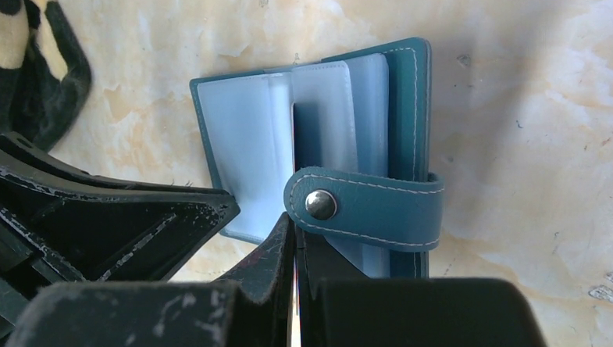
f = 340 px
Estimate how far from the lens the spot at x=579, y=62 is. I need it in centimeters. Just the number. 10.6
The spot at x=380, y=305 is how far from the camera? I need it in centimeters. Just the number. 3.3
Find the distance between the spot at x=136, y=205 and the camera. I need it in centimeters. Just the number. 16.9
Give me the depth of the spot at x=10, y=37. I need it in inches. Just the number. 11.9
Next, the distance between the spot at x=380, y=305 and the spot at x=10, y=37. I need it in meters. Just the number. 0.407
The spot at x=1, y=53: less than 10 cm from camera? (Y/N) N
